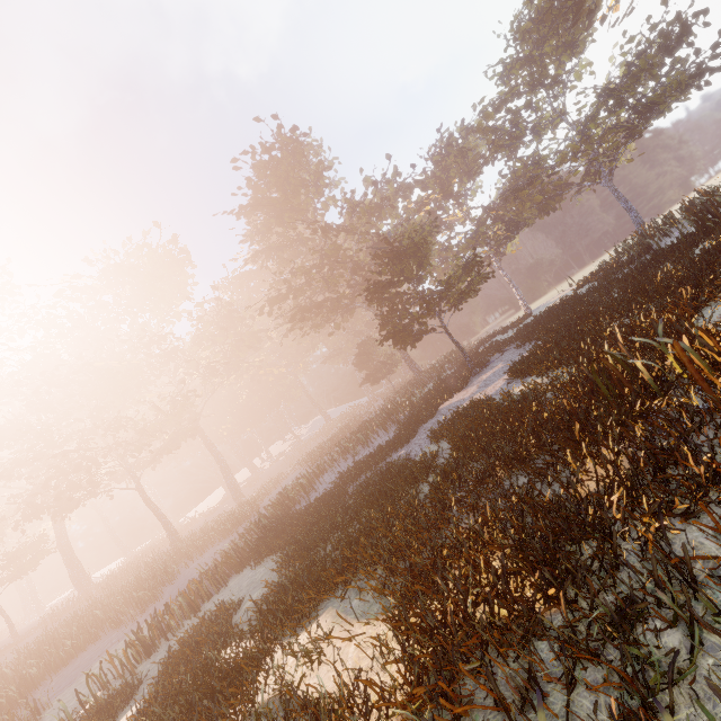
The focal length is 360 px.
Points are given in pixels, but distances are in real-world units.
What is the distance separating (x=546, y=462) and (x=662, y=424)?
179 cm

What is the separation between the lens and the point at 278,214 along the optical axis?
3322 centimetres

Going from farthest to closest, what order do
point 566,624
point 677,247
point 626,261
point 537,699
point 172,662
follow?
point 626,261
point 677,247
point 172,662
point 566,624
point 537,699

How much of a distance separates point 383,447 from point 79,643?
77.3ft

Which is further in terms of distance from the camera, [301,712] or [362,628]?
[362,628]

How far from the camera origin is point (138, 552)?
56594 millimetres

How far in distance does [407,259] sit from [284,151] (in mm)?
21713

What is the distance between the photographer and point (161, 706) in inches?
283

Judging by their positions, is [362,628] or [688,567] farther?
[362,628]

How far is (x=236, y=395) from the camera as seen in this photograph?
6375 cm

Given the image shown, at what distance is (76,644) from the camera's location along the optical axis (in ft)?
74.4

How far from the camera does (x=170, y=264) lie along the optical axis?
1914 inches

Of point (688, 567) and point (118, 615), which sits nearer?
point (688, 567)

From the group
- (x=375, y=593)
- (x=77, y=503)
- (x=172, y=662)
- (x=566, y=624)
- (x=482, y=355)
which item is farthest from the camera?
(x=77, y=503)

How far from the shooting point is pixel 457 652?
404cm

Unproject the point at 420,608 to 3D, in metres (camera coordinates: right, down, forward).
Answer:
(0.79, 3.25, 4.71)

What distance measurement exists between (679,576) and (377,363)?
40443mm

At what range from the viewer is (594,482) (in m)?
5.11

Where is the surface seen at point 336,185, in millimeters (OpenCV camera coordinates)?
(-2490, -18010, 37062)

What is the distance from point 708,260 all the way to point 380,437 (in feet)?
53.0

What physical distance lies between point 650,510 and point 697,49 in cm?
3178

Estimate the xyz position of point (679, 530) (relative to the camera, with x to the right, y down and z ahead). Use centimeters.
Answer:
(312, 166, 353)

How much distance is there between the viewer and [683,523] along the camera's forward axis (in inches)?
143
